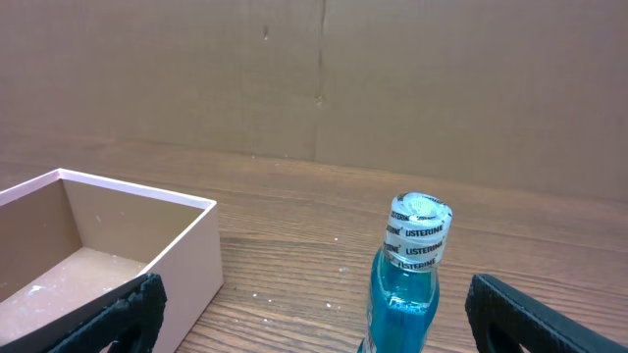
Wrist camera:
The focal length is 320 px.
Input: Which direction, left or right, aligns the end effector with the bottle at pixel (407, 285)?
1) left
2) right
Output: 2
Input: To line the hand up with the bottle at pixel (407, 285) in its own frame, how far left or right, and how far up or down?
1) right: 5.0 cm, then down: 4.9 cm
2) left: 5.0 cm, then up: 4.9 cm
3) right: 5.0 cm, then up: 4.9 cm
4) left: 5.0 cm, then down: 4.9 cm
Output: 1
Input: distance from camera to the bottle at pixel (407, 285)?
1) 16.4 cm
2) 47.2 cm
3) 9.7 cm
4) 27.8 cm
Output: 1
